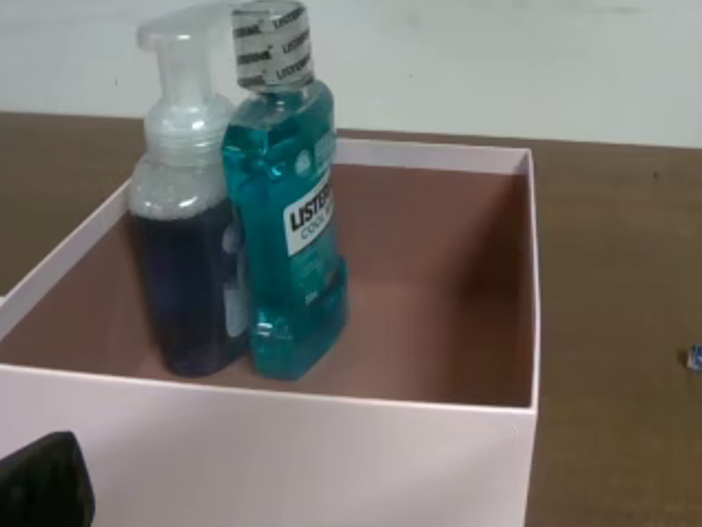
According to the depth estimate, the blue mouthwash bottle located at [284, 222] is 31.9 cm from the camera.
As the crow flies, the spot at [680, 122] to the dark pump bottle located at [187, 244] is 44.2 cm.
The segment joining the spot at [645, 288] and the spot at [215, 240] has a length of 25.3 cm.
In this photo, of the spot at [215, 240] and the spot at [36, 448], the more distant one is the spot at [215, 240].
